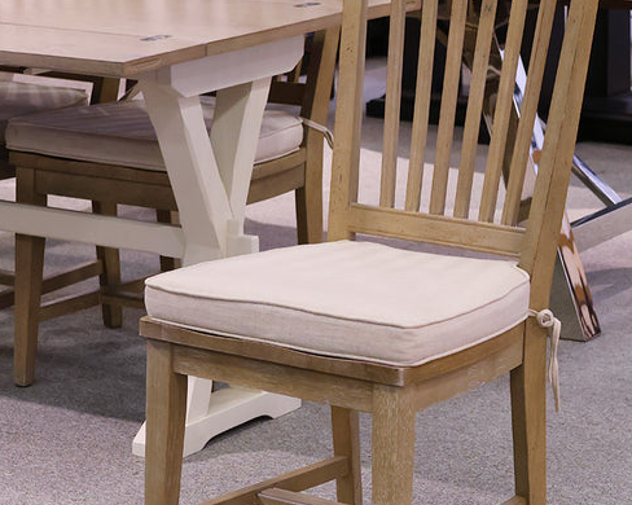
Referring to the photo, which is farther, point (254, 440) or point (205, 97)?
point (205, 97)

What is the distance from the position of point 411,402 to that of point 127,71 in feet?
2.85

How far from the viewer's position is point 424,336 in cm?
319

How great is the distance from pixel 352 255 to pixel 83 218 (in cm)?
123

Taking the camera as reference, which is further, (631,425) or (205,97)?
(205,97)

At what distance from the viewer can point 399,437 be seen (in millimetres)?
3203

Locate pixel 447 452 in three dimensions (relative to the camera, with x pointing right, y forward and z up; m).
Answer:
(0.23, 4.71, -0.35)

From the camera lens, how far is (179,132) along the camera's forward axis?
437cm

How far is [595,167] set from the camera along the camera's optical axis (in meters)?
8.49

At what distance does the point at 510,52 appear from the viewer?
3639 millimetres

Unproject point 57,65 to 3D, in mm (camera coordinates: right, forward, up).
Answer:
(-374, 3940, 271)

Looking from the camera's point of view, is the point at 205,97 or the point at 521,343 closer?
the point at 521,343

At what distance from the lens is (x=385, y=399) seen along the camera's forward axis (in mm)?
3202

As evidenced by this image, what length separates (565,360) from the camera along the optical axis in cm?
553

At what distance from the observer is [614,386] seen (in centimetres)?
527

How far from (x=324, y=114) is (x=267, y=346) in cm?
204

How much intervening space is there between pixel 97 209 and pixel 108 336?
385 mm

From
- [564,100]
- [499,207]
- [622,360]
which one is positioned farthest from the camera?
[499,207]

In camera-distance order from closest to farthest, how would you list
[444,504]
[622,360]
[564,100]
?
[564,100], [444,504], [622,360]

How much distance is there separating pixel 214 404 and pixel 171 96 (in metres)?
0.78

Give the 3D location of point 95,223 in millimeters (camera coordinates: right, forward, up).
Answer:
(-392, 4828, 52)

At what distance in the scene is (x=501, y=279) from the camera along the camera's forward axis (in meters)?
3.54

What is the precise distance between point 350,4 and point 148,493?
29.9 inches
